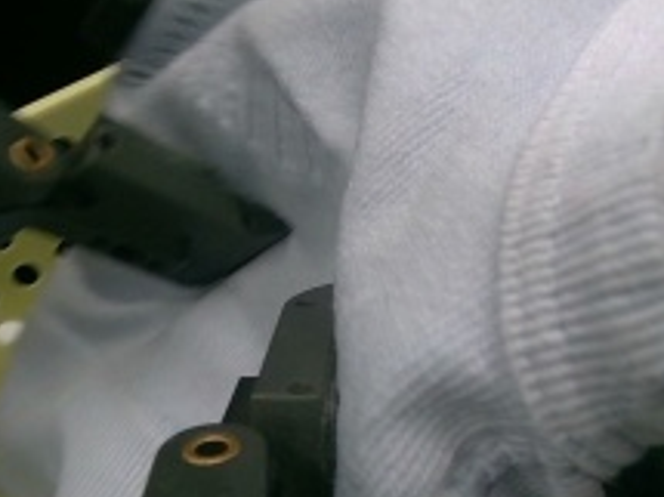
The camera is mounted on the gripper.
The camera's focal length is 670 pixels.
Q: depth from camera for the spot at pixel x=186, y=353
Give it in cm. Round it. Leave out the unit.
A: 11
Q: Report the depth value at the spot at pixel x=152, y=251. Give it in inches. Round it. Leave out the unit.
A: 4
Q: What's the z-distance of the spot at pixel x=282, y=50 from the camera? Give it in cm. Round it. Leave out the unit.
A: 10
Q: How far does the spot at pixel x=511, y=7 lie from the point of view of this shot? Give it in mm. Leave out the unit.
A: 86
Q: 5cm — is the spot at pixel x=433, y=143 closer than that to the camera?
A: no
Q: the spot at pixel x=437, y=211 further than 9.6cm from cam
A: no
